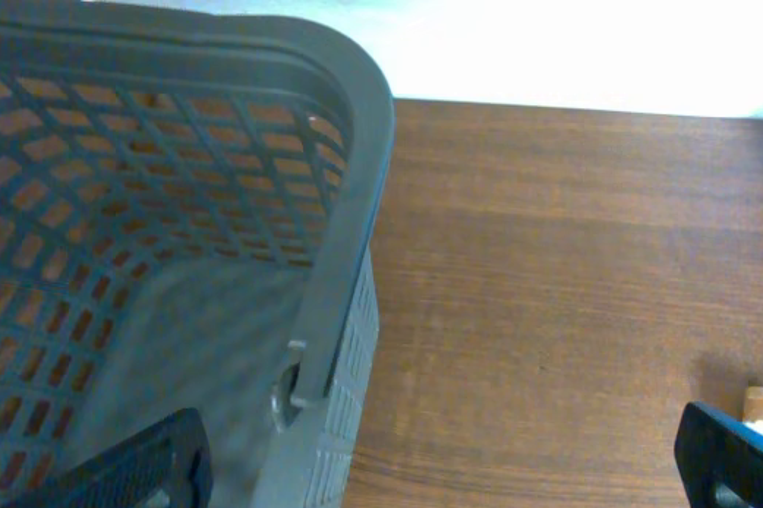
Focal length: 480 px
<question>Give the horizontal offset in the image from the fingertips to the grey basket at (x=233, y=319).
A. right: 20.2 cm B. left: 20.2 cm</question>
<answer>B</answer>
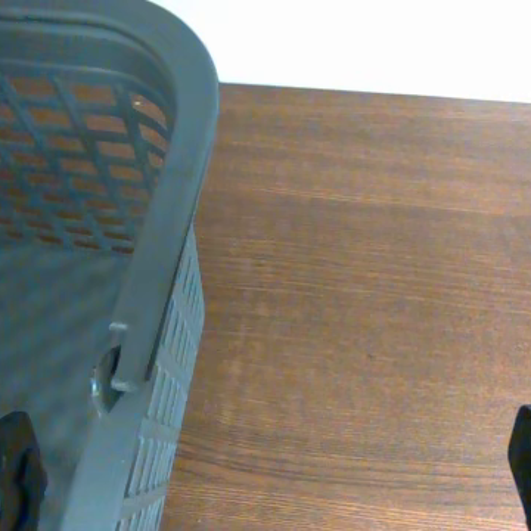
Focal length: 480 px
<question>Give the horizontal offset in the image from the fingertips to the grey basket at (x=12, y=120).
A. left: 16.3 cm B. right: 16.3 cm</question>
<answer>A</answer>
